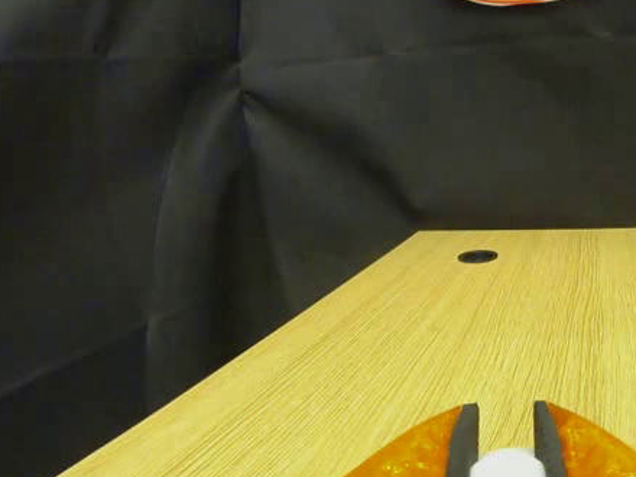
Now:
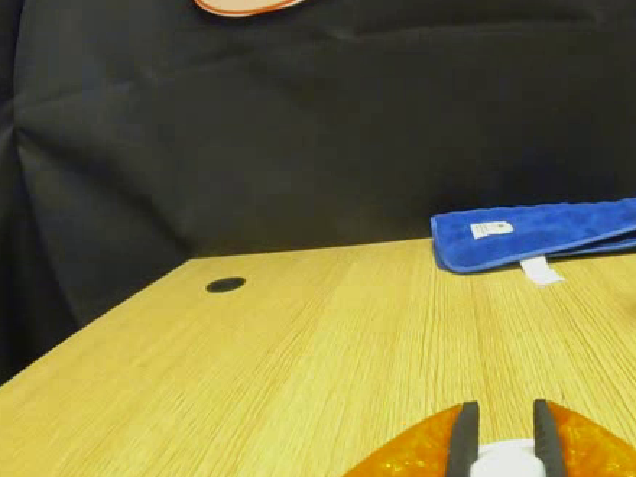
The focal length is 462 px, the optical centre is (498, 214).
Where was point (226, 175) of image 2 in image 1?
[477, 154]
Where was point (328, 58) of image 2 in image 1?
[591, 53]
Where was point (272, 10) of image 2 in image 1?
[532, 3]
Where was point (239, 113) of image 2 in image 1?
[497, 97]
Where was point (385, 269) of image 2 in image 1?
[635, 251]
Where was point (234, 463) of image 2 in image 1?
[589, 415]
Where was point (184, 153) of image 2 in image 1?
[434, 131]
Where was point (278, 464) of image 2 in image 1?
[635, 413]
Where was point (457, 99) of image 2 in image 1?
out of view
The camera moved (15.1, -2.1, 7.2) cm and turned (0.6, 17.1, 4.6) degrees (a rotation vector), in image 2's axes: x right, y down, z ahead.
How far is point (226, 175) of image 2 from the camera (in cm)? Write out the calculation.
Same point in image 1: (477, 154)
Lens distortion: too large to triangulate
Depth by eye ≈ 58.7 cm
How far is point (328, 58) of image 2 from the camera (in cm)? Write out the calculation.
Same point in image 1: (591, 53)
Lens distortion: too large to triangulate
Depth by eye ≈ 55.7 cm
